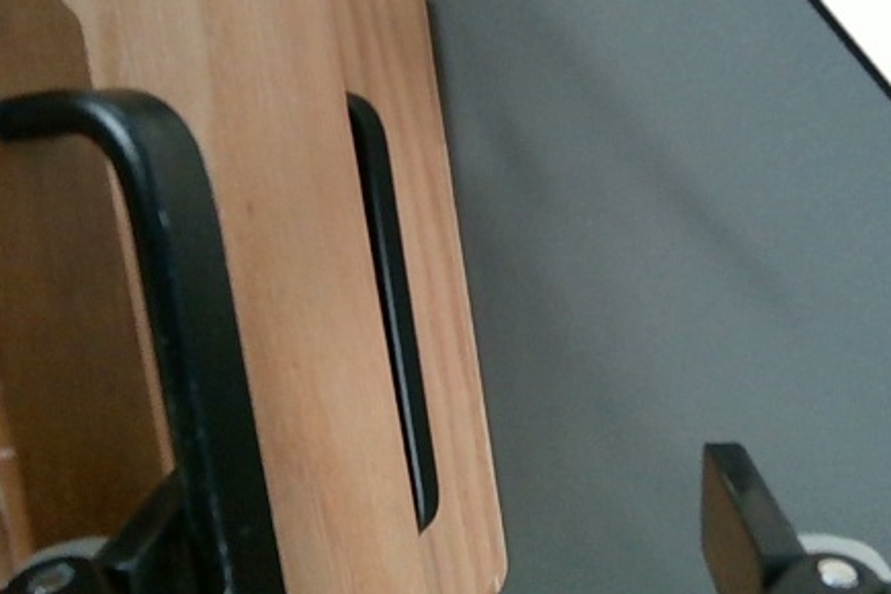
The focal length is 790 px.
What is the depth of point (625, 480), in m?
0.40
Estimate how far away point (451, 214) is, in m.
0.41
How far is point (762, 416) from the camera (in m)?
0.37
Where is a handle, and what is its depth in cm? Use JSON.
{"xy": [367, 130], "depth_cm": 28.0}
